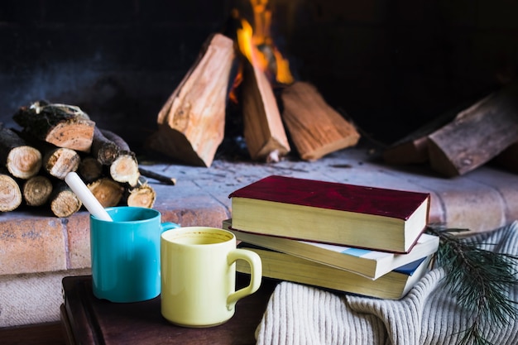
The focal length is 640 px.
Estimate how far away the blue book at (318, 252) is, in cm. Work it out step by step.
Edge pixels: (224, 229), (438, 245)
Actual span parallel to the image plane ≈ 27.3 cm
Span in the image = sqrt((438 - 224)^2 + (245 - 229)^2) = 215 px
Depth = focal length * actual span / span in the image = 640 * 27.3 / 215 = 81.3 cm
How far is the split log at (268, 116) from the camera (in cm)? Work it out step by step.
Edge pixels: (245, 61), (272, 153)
Actual span parallel to the image plane ≈ 29.4 cm
Span in the image = sqrt((272 - 245)^2 + (153 - 61)^2) = 96 px
Depth = focal length * actual span / span in the image = 640 * 29.4 / 96 = 196.0 cm
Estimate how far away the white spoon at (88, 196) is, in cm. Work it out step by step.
Edge pixels: (68, 172), (106, 221)
Actual span parallel to the image plane ≈ 7.8 cm
Span in the image = sqrt((106 - 68)^2 + (221 - 172)^2) = 62 px
Depth = focal length * actual span / span in the image = 640 * 7.8 / 62 = 80.5 cm
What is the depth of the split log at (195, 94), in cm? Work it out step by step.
Edge pixels: (231, 38), (174, 158)
Actual span parallel to the image plane ≈ 39.3 cm
Span in the image = sqrt((231 - 174)^2 + (158 - 38)^2) = 133 px
Depth = focal length * actual span / span in the image = 640 * 39.3 / 133 = 189.1 cm
